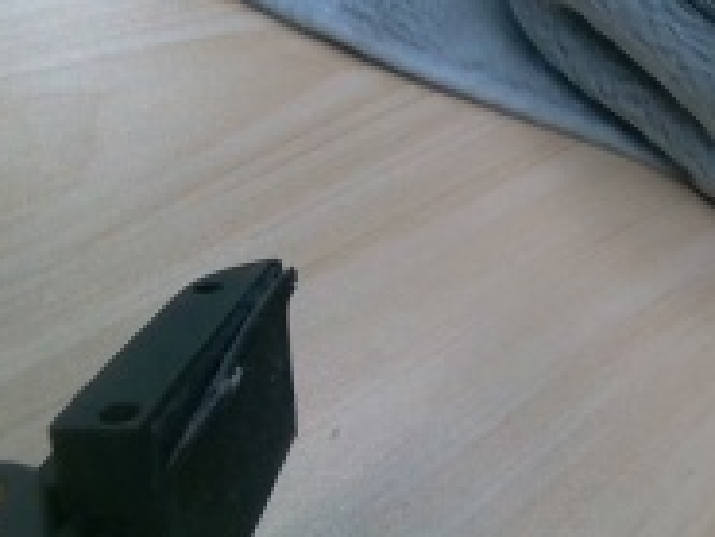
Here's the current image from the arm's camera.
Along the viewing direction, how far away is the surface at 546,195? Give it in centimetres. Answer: The depth of the surface at 546,195 is 19.5cm.
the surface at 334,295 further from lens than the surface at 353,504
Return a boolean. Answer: True
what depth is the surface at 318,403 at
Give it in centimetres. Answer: The estimated depth of the surface at 318,403 from the camera is 15.5cm.
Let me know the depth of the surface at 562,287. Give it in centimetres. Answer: The surface at 562,287 sits 17.9cm from the camera.
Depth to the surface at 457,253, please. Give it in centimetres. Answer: The distance from the camera to the surface at 457,253 is 18.1cm.
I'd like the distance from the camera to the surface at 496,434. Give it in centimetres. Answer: The distance between the lens and the surface at 496,434 is 15.5cm.
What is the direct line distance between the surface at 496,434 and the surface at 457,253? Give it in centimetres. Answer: Taking depth into account, the surface at 496,434 and the surface at 457,253 are 4.3cm apart.
